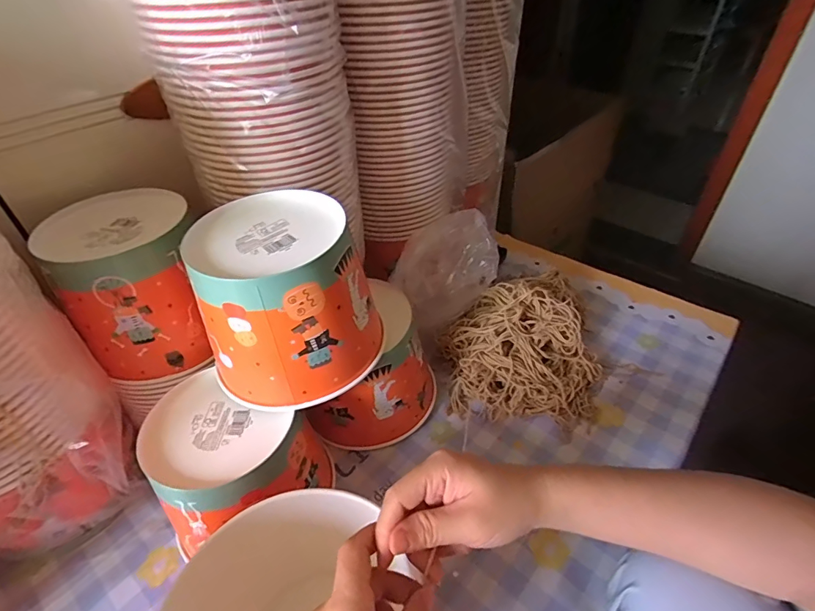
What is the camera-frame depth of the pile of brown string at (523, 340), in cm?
53.9
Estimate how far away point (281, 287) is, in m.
0.33
